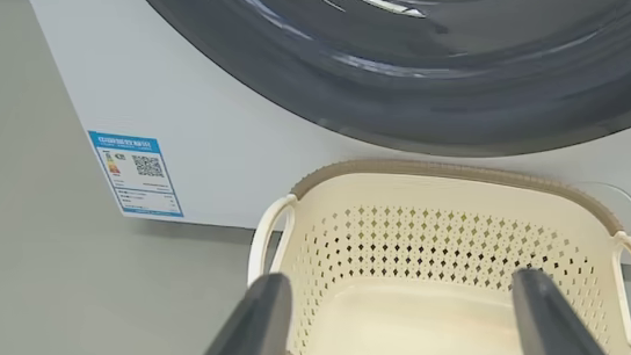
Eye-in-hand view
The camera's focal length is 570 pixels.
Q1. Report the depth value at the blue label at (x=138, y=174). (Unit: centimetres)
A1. 58.3 centimetres

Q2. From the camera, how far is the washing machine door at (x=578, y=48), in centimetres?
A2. 35.9 centimetres

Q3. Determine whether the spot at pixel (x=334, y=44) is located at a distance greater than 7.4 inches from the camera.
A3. yep

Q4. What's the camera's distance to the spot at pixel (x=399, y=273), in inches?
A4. 22.7 inches

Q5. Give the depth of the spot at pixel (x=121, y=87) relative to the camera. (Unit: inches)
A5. 20.3 inches

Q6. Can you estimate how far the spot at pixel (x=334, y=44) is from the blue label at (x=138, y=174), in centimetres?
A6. 27.5 centimetres

